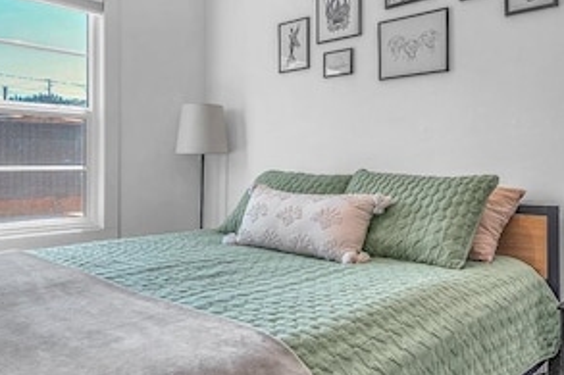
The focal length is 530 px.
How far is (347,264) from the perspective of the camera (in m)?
1.94

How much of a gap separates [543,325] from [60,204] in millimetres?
2495

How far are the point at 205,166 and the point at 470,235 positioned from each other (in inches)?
83.8

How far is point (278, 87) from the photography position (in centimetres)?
317

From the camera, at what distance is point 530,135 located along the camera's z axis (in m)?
2.14

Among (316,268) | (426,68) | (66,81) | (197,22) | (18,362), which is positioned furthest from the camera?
(197,22)

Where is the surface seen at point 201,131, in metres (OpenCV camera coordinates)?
(-0.49, -0.35, 3.25)

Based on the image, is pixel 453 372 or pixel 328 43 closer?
pixel 453 372

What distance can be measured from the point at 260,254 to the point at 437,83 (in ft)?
3.76

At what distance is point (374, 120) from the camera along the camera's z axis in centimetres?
269

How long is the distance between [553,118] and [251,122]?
5.93 ft

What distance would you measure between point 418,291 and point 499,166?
1.00m

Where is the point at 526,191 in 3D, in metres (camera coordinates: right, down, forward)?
(1.00, 0.01, 2.14)

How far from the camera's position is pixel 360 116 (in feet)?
9.02

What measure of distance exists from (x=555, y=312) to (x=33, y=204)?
2.58 m

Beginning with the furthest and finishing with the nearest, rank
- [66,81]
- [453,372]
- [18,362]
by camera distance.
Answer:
[66,81] > [453,372] > [18,362]

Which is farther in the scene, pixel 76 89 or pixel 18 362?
pixel 76 89

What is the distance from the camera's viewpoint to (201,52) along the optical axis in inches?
141

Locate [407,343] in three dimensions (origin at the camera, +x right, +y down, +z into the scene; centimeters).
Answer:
(30, 36, 126)

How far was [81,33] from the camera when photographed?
306cm

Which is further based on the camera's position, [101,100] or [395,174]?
[101,100]

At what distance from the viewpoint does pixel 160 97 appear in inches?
132

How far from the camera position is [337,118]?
2856 millimetres
